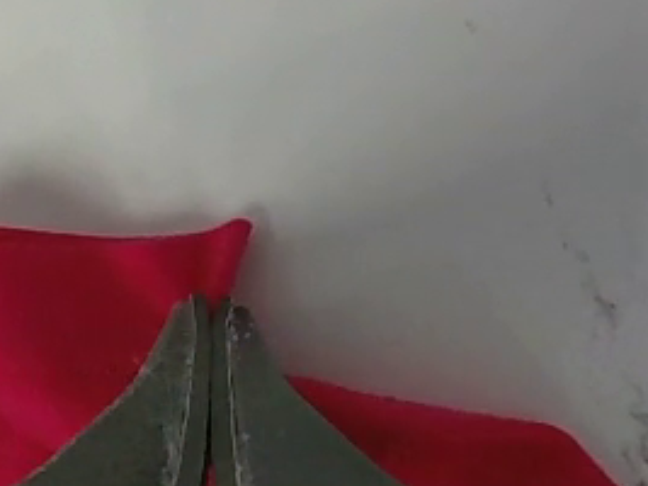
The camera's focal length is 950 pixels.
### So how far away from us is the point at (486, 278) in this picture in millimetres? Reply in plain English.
Roughly 145 millimeters.

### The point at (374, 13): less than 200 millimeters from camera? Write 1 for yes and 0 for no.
1

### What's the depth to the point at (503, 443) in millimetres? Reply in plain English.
Close to 144 millimeters.

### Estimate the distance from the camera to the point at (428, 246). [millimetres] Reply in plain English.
147 millimeters from the camera.

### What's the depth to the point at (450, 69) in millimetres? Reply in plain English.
About 142 millimeters.

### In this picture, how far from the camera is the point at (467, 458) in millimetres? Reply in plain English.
Its depth is about 145 millimeters.

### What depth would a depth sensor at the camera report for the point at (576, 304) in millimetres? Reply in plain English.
Around 141 millimeters.

